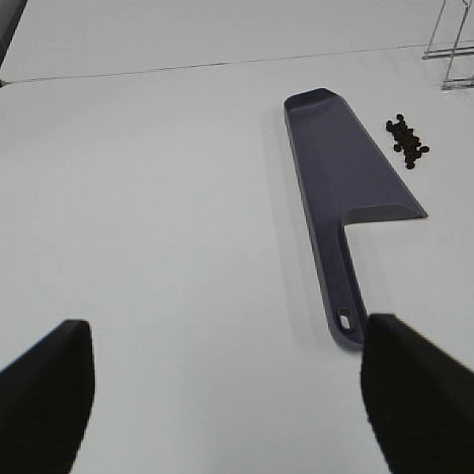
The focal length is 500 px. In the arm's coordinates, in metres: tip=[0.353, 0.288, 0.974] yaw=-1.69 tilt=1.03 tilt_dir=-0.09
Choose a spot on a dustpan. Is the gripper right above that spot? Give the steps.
Dustpan: pixel (349, 192)
Going straight down, the gripper lands: below the picture
Error right in the picture ≈ 0.118 m
Error up in the picture ≈ 0.277 m
Picture right, in the arm's axes = (cos(yaw), sin(yaw)) = (cos(-1.69), sin(-1.69)) = (-0.119, -0.993)
Picture up, in the arm's axes = (-sin(yaw), cos(yaw)) = (0.993, -0.119)
Move = error right × picture right + error up × picture up = 0.118 × (-0.119, -0.993) + 0.277 × (0.993, -0.119) = (0.261, -0.150) m
Goal = tip + move = (0.353, 0.288) + (0.261, -0.150) = (0.614, 0.138) m
Length of the move = √(0.261² + (-0.150)²) = 0.301 m
Lined up (within 0.02 m)? 0.301 ≥ 0.02, so no
